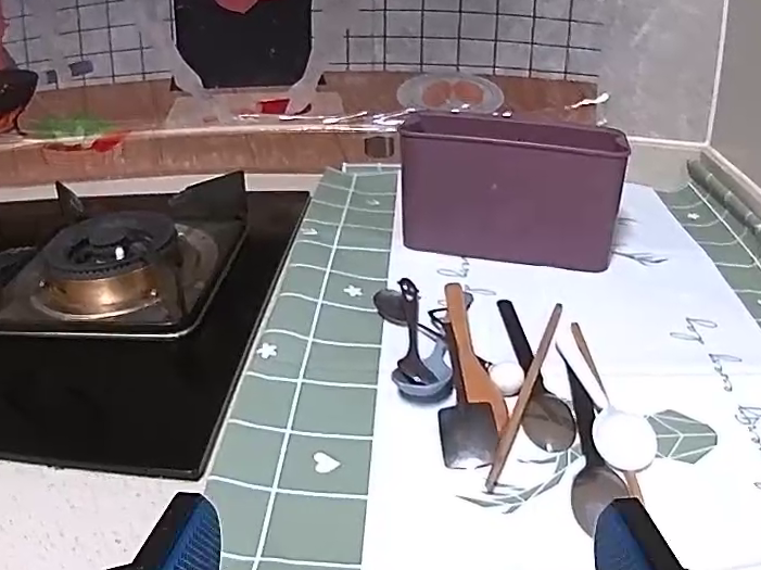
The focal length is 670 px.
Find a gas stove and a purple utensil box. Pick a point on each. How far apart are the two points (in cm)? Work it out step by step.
Gas stove: pixel (73, 330), depth ≈ 45.2 cm
Purple utensil box: pixel (489, 188), depth ≈ 53.6 cm
Offset across the image ≈ 33.5 cm
Depth offset = 53.6 − 45.2 = 8.4 cm
Straight-line distance = √(offset across the image² + depth offset²) = √(33.5² + 8.4²) = 34.5 cm
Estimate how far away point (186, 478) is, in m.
0.34
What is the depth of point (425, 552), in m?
0.31
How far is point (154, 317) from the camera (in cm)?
46.6
